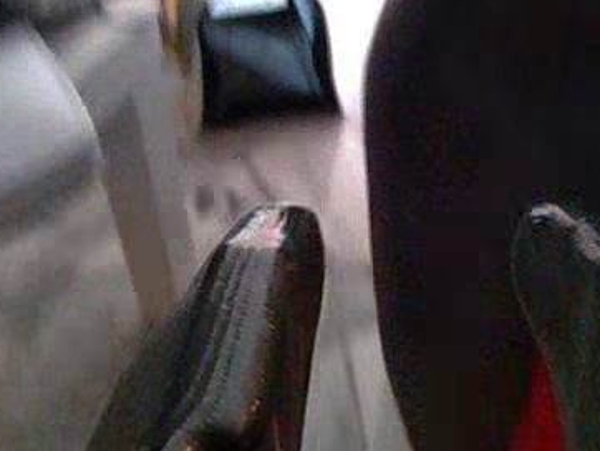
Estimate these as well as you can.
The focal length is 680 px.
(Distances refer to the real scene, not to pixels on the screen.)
Prompt: What distance separates the spot at pixel (448, 0) from the spot at pixel (20, 203)?
Response: 8.6 inches.

Prompt: What's the depth to the spot at pixel (236, 269)?
Response: 3.0 inches.

Prompt: What distance is the spot at pixel (314, 150) from the camera at?
Response: 39.0 inches.

Prompt: Would you say the spot at pixel (483, 72) lies more than 4 inches from where the camera is?
Response: Yes.

Prompt: Work out how far the spot at pixel (551, 232) is from the camera's viewpoint.
Response: 3.5 inches.

Prompt: What's the depth of the spot at pixel (448, 0) in this frame?
Response: 9.4 inches.

Prompt: Depth ordering question: the spot at pixel (464, 35) in front of the spot at pixel (20, 203) relative to the camera?
Response: Yes.

